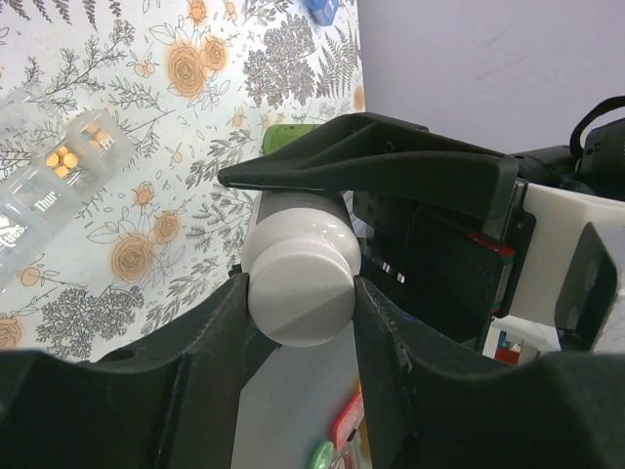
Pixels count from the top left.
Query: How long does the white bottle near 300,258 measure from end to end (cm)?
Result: 6.3
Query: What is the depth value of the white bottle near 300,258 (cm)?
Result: 13.1
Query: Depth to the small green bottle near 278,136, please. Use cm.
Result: 43.5
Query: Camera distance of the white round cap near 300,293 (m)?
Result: 0.134
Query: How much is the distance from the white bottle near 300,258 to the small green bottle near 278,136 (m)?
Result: 0.329
